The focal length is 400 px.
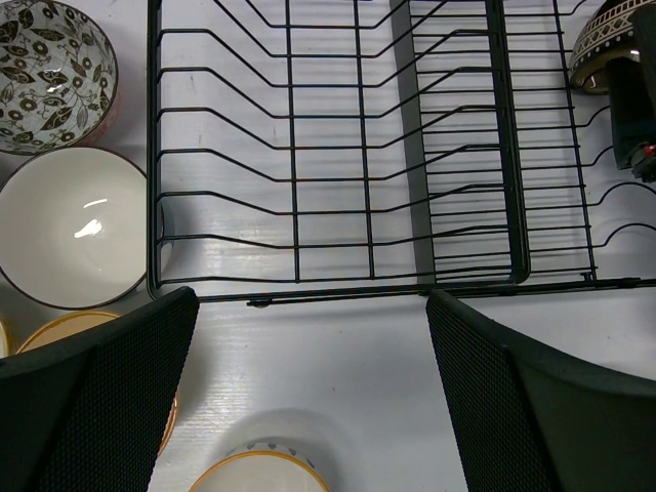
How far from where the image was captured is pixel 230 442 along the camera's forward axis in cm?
31.9

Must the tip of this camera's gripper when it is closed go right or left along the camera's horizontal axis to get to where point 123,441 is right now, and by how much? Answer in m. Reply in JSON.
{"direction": "left", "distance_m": 0.044}

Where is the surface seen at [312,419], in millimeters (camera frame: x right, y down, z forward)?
(-11, 139, 325)

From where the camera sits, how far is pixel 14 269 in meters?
0.269

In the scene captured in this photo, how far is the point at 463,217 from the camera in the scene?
35.2cm

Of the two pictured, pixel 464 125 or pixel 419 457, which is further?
pixel 464 125

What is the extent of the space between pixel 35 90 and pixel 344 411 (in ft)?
1.206

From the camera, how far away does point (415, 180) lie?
1.140ft

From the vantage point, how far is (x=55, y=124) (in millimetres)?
329

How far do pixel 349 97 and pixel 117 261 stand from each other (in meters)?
0.244

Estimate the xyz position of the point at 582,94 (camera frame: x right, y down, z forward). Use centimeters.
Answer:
(23.8, -14.3, 36.8)

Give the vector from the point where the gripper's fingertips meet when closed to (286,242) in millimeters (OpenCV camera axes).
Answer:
(-28, -23, 191)

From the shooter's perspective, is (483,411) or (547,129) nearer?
(483,411)

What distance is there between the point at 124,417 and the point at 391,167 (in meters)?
0.300

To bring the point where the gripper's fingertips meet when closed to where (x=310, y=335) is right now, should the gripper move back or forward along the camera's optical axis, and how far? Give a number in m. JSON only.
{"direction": "forward", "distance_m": 0.183}

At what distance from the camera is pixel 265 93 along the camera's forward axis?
0.355m

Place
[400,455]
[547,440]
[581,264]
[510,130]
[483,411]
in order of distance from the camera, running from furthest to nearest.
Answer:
[581,264]
[400,455]
[510,130]
[483,411]
[547,440]

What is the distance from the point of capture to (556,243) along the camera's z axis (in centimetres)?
35.2

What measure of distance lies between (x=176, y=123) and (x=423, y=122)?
0.714ft

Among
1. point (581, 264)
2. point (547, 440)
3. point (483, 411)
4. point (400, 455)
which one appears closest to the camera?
point (547, 440)

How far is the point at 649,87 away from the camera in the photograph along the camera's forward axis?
24.5 cm

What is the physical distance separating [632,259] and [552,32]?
22.1cm

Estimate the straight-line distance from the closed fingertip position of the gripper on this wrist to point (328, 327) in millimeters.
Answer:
191

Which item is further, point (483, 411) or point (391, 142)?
point (391, 142)

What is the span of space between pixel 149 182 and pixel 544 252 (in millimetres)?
320

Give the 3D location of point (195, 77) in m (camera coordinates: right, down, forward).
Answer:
(-0.116, -0.152, 0.353)

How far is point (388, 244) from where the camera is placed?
13.58 inches
